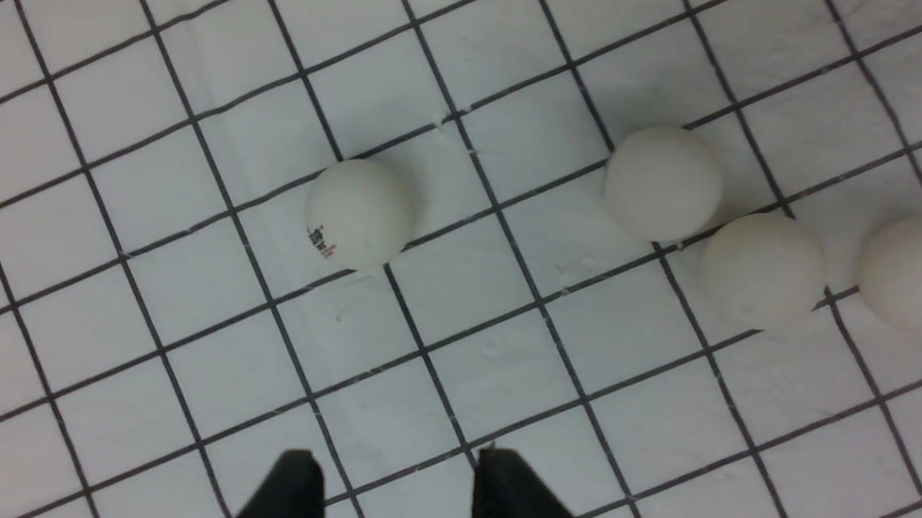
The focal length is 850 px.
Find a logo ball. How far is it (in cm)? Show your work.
Position in the image: (358, 214)
Endpoints: (304, 215), (418, 215)
Size in pixels = 418 − 304 = 114 px
Actual size ≈ 4.1 cm
Depth = focal length × actual size ÷ size in pixels = 850 × 4.1 ÷ 114 = 30.6 cm
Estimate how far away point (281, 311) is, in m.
0.32
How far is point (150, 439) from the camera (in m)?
0.33
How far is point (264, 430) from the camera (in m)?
0.32
